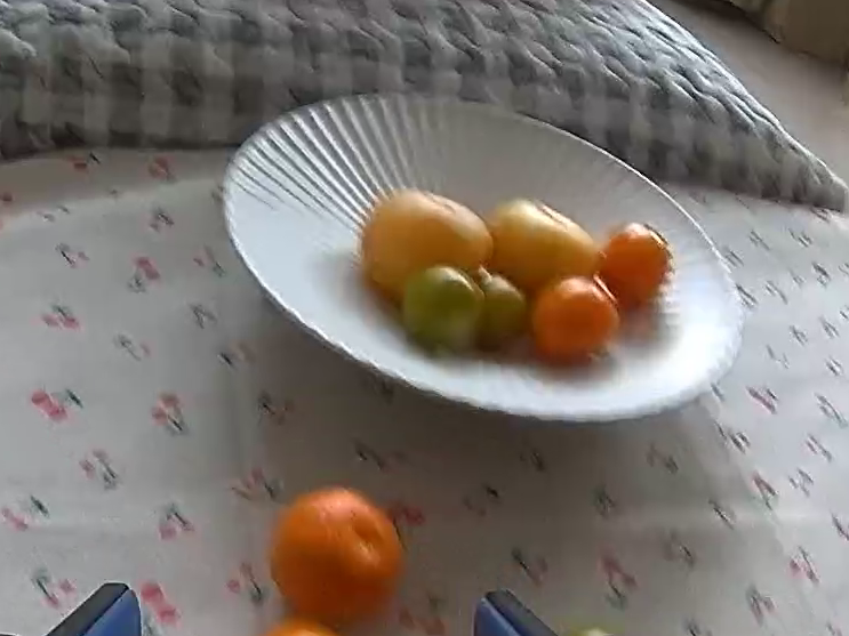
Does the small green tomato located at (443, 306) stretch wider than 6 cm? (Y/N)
N
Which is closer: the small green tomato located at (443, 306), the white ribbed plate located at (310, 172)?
small green tomato
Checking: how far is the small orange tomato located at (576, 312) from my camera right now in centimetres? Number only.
29.8
